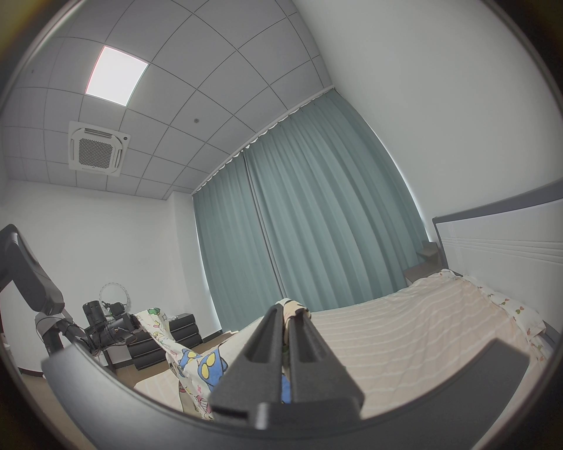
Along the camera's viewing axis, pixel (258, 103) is 1.66 meters out.
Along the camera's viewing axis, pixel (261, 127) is 2.07 meters out.
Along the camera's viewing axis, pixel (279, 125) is 2.03 meters out.
